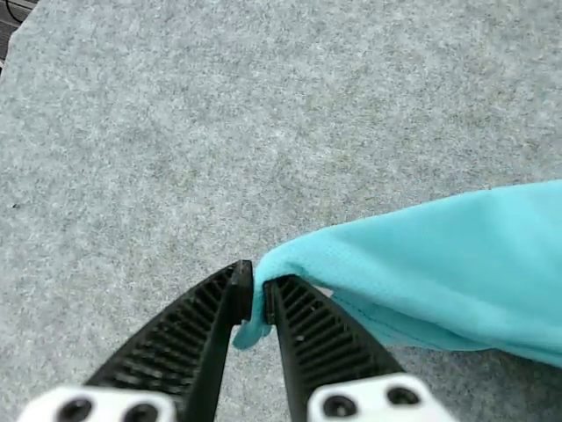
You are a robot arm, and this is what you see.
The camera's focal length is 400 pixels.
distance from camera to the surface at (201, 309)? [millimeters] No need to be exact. roughly 105 mm
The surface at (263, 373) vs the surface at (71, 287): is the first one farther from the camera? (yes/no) no
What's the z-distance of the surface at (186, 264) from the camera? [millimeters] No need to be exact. roughly 231 mm
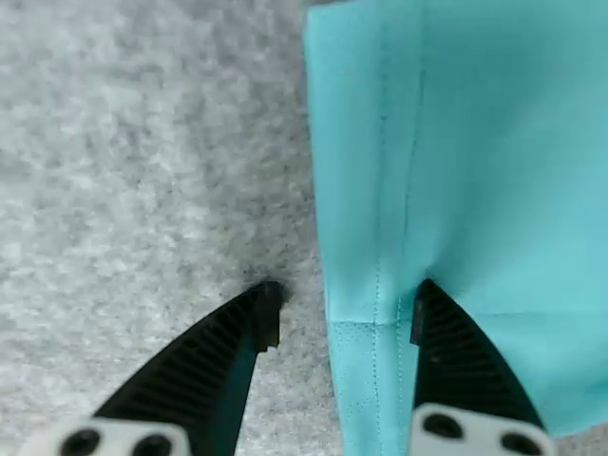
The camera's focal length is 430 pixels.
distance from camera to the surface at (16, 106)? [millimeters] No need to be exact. roughly 86 mm
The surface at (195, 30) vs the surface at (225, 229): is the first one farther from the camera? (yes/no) no
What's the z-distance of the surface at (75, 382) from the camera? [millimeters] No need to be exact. roughly 138 mm
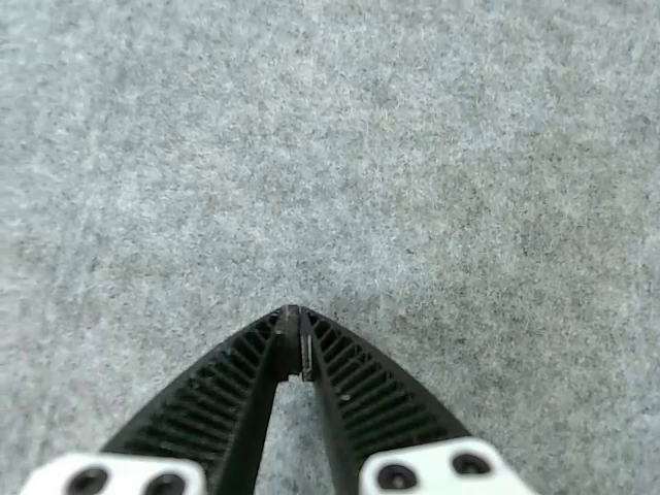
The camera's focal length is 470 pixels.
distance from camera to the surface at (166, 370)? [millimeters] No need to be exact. roughly 144 mm
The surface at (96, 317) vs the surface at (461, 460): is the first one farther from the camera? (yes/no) yes
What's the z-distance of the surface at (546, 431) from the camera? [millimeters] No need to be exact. roughly 140 mm
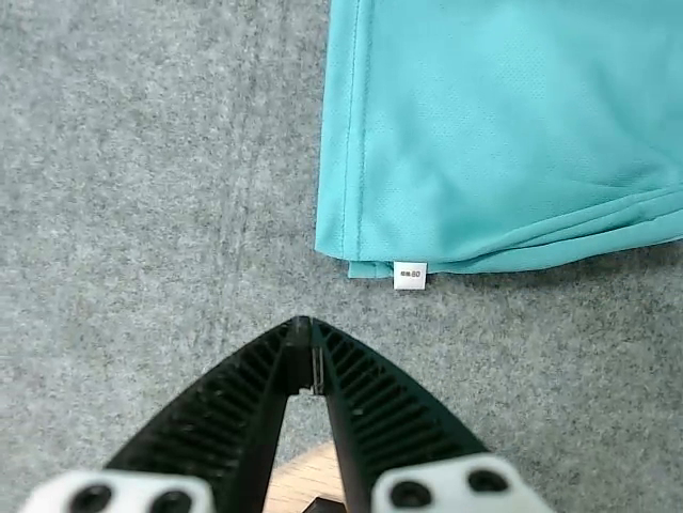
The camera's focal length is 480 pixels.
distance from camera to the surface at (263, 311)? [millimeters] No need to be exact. roughly 227 mm
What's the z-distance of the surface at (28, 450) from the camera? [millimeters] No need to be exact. roughly 242 mm
